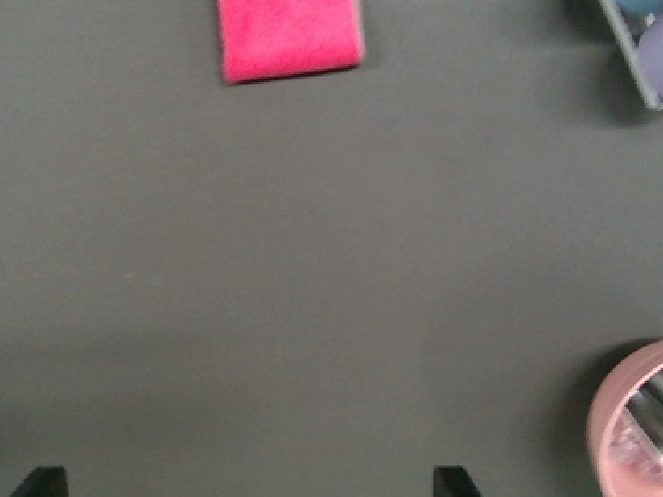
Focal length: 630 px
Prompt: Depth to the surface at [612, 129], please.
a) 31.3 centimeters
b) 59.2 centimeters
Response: b

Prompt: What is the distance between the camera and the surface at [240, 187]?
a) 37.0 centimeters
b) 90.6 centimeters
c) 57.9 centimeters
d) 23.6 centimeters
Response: c

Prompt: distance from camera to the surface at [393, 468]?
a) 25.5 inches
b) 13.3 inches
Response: a

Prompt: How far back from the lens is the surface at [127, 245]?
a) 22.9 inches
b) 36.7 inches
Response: a

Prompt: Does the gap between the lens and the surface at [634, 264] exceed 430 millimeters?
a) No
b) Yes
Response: b

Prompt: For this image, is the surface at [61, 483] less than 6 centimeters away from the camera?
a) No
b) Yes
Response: a

